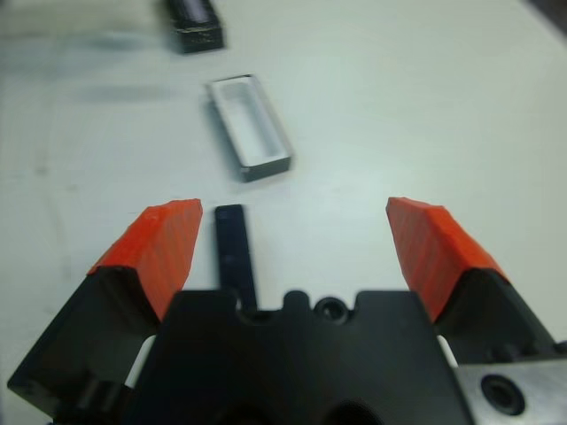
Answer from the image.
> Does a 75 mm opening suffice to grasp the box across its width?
yep
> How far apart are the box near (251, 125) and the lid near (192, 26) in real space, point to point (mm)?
about 122 mm
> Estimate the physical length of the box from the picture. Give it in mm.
about 107 mm
